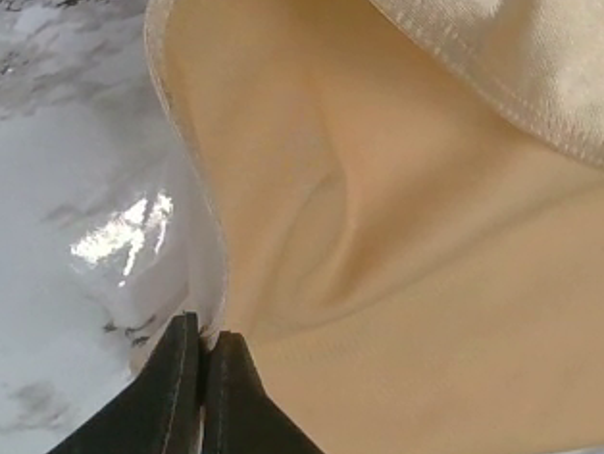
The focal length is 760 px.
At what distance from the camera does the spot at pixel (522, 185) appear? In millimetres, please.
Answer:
218 millimetres
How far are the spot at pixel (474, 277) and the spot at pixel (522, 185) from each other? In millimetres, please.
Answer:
31 millimetres
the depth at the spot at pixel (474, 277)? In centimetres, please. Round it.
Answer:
23 centimetres
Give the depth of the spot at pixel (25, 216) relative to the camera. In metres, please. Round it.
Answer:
0.20 metres
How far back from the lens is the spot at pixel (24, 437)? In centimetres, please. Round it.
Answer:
23 centimetres
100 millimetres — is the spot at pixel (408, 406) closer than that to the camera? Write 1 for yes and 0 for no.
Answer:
0
